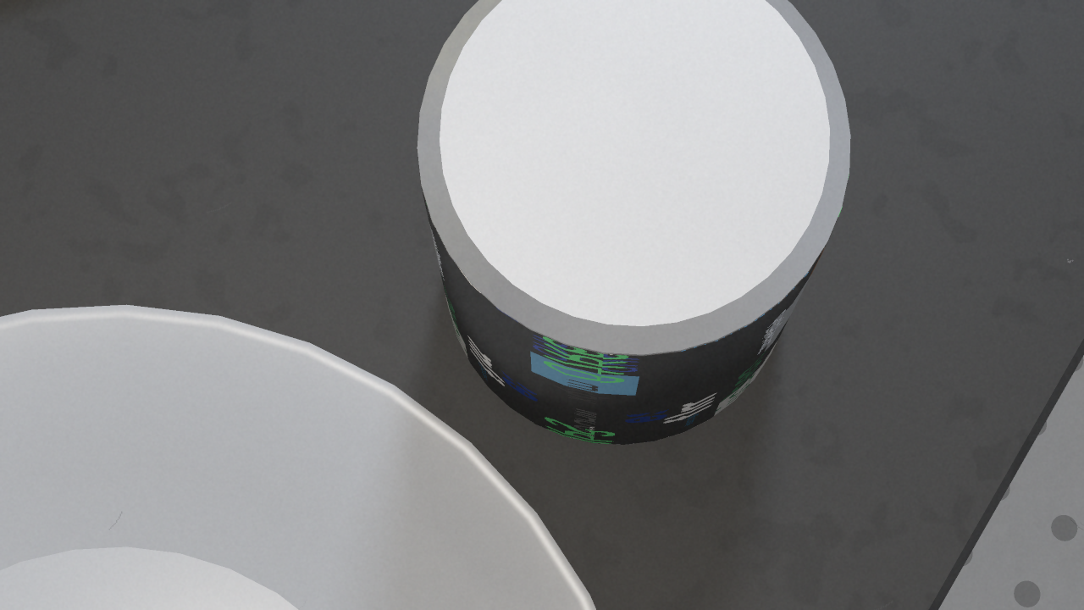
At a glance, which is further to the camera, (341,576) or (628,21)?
(341,576)

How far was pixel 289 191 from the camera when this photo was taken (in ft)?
1.586

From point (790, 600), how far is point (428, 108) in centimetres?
14.9

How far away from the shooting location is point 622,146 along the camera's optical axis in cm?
37.1

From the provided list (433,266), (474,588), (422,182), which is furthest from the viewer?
(433,266)

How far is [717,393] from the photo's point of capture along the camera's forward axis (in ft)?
1.423

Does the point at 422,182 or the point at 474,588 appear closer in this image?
the point at 422,182

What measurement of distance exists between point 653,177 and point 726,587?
12.7 cm

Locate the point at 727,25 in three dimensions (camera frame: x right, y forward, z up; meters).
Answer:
(0.032, 0.375, 0.048)

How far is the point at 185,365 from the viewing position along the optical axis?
45.5 centimetres

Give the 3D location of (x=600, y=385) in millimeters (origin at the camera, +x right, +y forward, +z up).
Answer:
(11, 398, -15)

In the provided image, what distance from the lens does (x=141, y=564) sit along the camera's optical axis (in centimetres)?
46.2

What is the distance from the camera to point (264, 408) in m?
0.456

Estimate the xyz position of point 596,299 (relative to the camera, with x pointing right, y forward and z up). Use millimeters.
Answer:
(9, 365, 1)

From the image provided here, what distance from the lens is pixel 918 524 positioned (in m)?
0.467

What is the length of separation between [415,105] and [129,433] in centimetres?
9.6

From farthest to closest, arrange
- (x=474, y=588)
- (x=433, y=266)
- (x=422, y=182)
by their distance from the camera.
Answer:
(x=433, y=266) → (x=474, y=588) → (x=422, y=182)

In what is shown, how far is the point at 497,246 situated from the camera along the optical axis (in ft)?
1.205

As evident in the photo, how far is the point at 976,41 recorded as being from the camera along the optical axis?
490 millimetres

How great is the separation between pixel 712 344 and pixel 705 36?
5.3 cm

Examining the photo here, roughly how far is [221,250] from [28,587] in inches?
3.26

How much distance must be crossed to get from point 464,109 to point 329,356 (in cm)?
9.6
